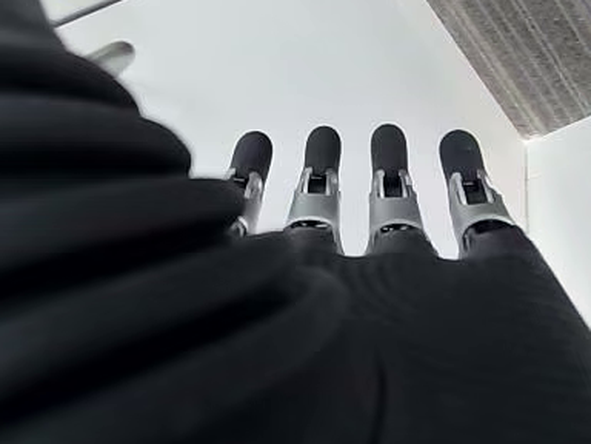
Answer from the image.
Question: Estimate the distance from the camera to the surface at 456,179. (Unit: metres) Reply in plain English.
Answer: 0.141 meters, roughly.

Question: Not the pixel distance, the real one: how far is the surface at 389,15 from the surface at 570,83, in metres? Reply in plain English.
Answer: Estimated: 0.270 meters.

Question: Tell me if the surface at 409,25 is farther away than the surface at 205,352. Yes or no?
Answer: Yes

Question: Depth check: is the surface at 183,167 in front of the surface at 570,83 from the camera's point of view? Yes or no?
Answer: Yes

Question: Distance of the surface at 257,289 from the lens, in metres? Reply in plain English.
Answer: I'd say 0.071 meters.

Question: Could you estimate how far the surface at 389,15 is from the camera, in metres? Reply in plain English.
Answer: Approximately 0.517 meters.

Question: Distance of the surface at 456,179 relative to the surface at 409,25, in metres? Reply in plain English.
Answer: Around 0.477 meters, point to point.

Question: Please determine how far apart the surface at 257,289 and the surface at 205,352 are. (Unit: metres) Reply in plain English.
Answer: Straight line: 0.013 meters.

